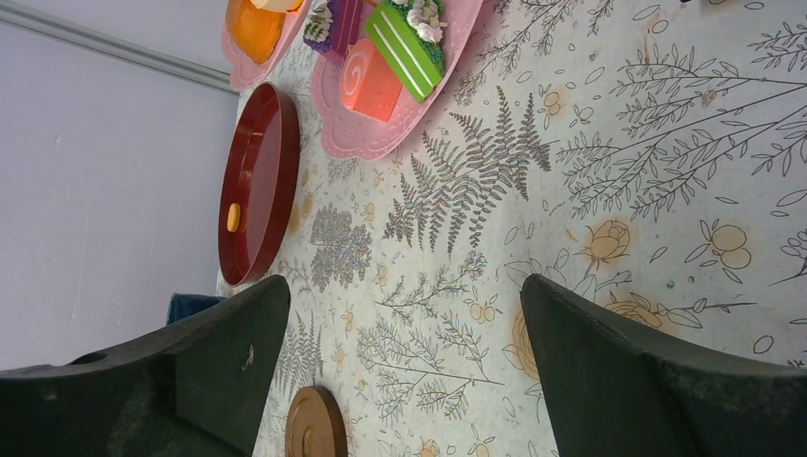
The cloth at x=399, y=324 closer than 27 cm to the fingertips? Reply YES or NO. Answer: YES.
